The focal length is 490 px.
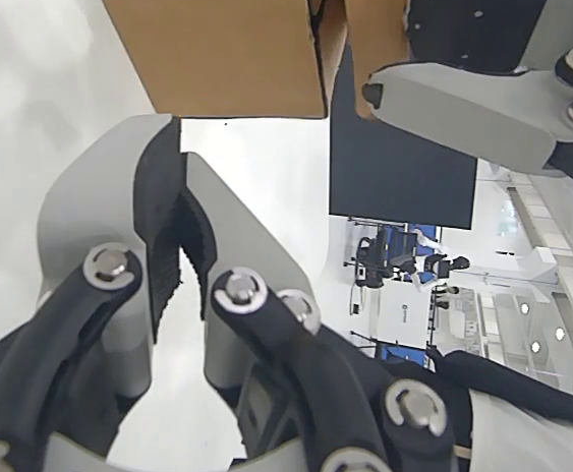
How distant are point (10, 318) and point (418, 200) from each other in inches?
46.56

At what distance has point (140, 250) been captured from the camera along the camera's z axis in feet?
0.305

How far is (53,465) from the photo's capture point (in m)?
0.062

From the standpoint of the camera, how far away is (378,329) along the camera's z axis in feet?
22.534

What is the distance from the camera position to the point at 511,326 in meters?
6.514

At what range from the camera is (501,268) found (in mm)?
7060

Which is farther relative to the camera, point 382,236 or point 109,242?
point 382,236

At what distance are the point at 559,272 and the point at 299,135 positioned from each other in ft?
23.565

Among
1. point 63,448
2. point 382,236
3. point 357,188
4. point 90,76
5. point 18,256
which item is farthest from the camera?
point 382,236

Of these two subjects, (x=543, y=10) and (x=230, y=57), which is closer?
(x=543, y=10)

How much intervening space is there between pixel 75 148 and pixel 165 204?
3.52 inches

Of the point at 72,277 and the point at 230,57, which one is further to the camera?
the point at 230,57

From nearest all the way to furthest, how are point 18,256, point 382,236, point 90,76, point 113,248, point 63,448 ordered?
point 63,448 < point 113,248 < point 18,256 < point 90,76 < point 382,236

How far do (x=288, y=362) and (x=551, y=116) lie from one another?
3.87 inches

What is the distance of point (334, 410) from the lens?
7.5cm

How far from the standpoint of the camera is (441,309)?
6819mm

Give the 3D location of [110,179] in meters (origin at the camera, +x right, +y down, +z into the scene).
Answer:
(-0.034, -0.011, 0.092)

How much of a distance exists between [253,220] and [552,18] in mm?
120

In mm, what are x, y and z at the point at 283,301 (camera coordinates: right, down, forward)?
(-1, 12, 91)

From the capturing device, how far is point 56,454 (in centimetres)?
6.4

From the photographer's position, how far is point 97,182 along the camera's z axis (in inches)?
3.62

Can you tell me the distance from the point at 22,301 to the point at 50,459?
111 mm

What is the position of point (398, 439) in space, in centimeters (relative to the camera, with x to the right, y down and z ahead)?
(1.6, 2.9, 8.0)
